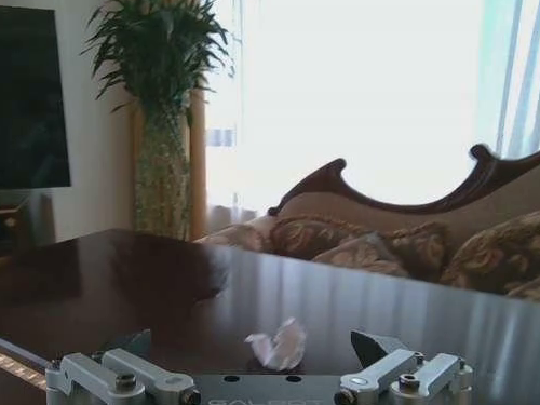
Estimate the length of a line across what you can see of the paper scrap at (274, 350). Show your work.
Real size ≈ 5.6 cm
Edge pixels: (256, 358), (306, 337)
Size in the image = √((306 − 256)² + (358 − 337)²) = 54 px
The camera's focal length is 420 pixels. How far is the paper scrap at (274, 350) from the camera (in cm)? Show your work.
Depth = focal length × real size ÷ size in the image = 420 × 5.6 ÷ 54 = 43.6 cm
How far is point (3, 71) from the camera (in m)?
2.16
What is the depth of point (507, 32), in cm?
193.9
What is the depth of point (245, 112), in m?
2.71
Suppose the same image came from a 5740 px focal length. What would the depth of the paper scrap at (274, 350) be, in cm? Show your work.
Depth = focal length × real size ÷ size in the image = 5740 × 5.6 ÷ 54 = 595.3 cm
